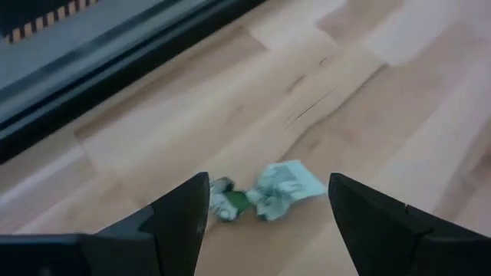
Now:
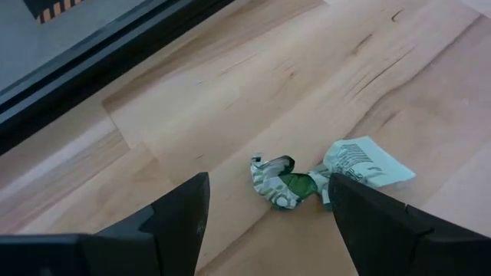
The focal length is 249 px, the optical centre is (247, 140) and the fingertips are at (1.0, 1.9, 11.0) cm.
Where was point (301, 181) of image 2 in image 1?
[238, 197]
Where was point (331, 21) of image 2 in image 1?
[272, 64]
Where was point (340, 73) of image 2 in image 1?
[277, 108]
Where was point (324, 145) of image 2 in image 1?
[261, 167]
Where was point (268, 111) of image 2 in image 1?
[218, 140]
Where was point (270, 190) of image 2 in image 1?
[215, 205]
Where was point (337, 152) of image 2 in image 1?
[269, 173]
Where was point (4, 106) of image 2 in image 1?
out of view
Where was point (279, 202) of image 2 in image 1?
[222, 214]
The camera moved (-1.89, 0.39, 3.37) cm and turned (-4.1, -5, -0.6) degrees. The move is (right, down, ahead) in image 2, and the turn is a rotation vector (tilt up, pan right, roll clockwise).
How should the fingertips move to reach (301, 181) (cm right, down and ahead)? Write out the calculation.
Match in image 1: (238, 197)
Lens distortion: small
Corrected for the turn = (238, 197) rotated by (4.1, 5, 0.6) degrees = (259, 179)
Parallax in x = 259 − 301 = -42 px
Pixels from centre = 259 − 247 = 12 px
Depth = (focal length × move right − pixels from centre × move ahead) / parallax = (249 × (-1.89) − 12 × 3.37) / (-42) = (-470.61 − 40.44) / (-42) = -511.05 / (-42) = 12.2 cm
Right of the camera = (x − centre x) × depth / focal length = (301 − 247) × 12.2 / 249 = 2.6 cm
Down from the camera = (y − centre y) × depth / focal length = (181 − 140) × 12.2 / 249 = 2.0 cm
From the fingertips = (right, down, depth) − fingertips = (2.6, 2.0, 12.2) − (1.0, 1.9, 11.0) = (1.6, 0.1, 1.2) cm
If I closed now, would that point be between the fingertips? maybe
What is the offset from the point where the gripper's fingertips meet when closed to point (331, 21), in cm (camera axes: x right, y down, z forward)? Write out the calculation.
Match in image 1: (272, 64)
Lens distortion: small
Corrected for the turn = (272, 64) rotated by (4.1, 5, 0.6) degrees = (296, 43)
Parallax in x = 296 − 331 = -35 px
Pixels from centre = 296 − 247 = 49 px
Depth = (focal length × move right − pixels from centre × move ahead) / parallax = (249 × (-1.89) − 49 × 3.37) / (-35) = (-470.61 − 165.13) / (-35) = -635.74 / (-35) = 18.2 cm
Right of the camera = (x − centre x) × depth / focal length = (331 − 247) × 18.2 / 249 = 6.1 cm
Down from the camera = (y − centre y) × depth / focal length = (21 − 140) × 18.2 / 249 = -8.7 cm
From the fingertips = (right, down, depth) − fingertips = (6.1, -8.7, 18.2) − (1.0, 1.9, 11.0) = (5.1, -10.6, 7.2) cm
If I closed now, would that point be between the fingertips? no
